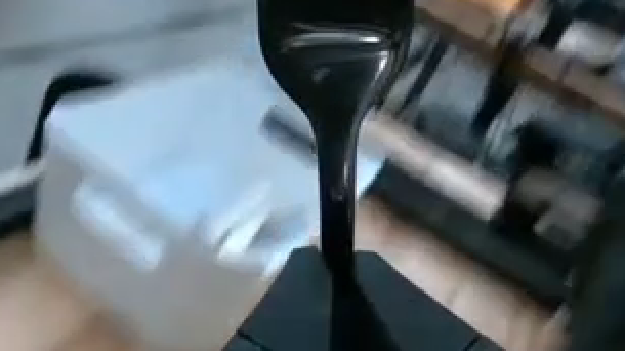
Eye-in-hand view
The distance between the lens and the teal-handled fork at (335, 5) is 9.9 centimeters.
Looking through the camera, point (191, 288) is about 31.9 centimeters away.
The image puts point (23, 40) at a depth of 240.4 centimeters.
When point (56, 19) and point (351, 251) are compared by distance to the camera, the closer is point (351, 251).
